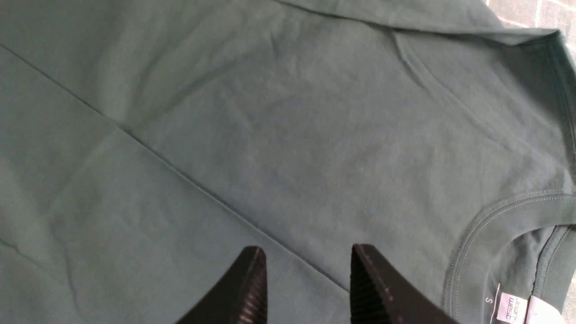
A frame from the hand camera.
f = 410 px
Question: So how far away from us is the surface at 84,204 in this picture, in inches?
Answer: 10.5

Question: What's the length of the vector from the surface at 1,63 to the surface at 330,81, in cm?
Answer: 23.0

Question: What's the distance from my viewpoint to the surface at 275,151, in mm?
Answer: 297

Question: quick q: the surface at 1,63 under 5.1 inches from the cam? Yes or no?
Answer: no

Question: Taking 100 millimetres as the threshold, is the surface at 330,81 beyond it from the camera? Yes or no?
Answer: yes

